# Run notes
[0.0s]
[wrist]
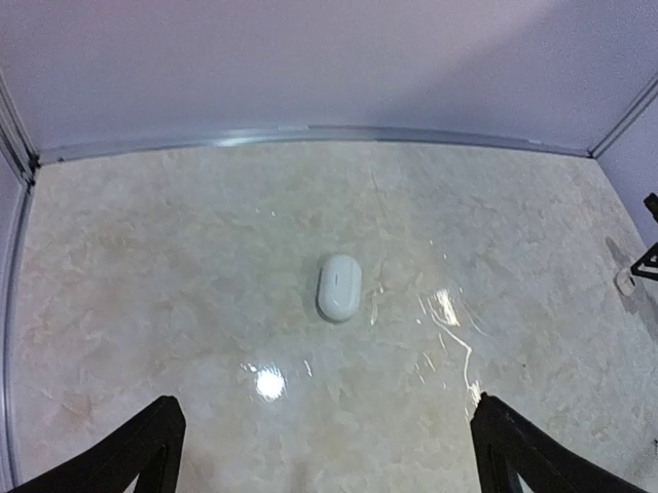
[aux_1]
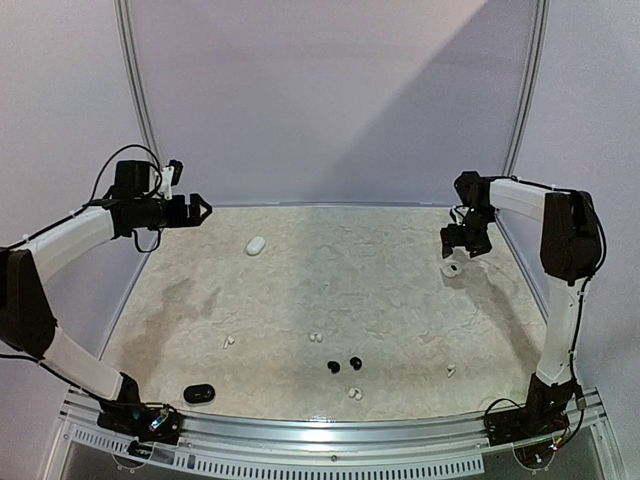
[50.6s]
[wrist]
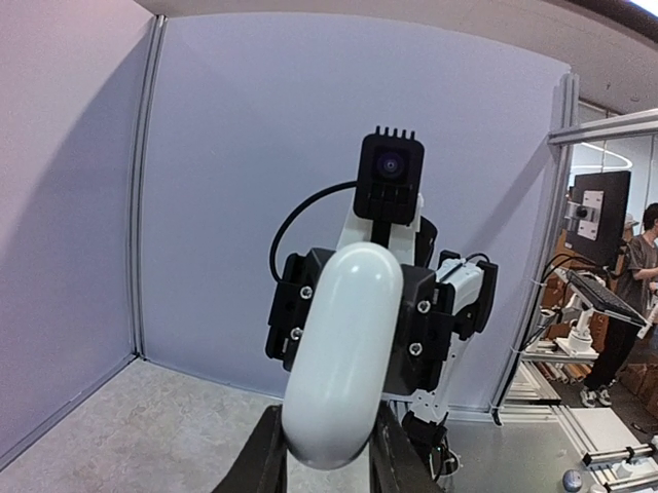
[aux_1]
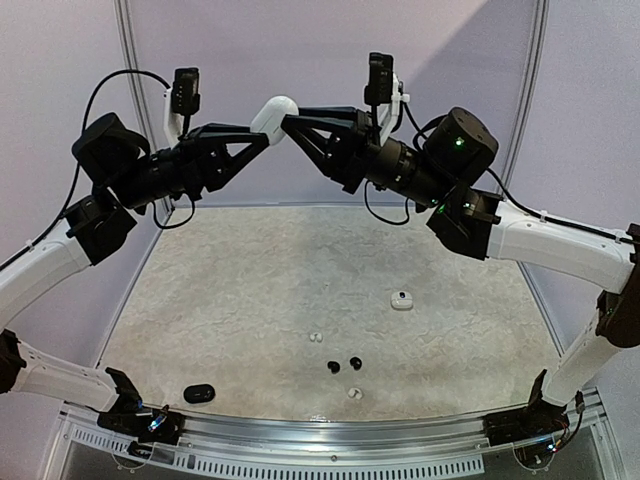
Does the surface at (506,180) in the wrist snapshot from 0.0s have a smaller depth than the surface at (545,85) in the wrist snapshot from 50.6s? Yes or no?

Yes

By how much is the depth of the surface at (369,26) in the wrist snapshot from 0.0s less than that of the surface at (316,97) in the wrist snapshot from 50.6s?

385 millimeters

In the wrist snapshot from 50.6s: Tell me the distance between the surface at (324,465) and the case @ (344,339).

Around 33 millimeters

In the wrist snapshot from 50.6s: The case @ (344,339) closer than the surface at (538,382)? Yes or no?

Yes

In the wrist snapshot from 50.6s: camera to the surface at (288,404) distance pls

Around 78 millimeters

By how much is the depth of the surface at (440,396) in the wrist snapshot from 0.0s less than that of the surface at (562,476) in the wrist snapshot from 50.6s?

231 millimeters

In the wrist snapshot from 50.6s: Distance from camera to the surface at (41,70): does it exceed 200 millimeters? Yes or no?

Yes

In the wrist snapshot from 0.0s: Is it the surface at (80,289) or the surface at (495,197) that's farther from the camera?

The surface at (495,197)

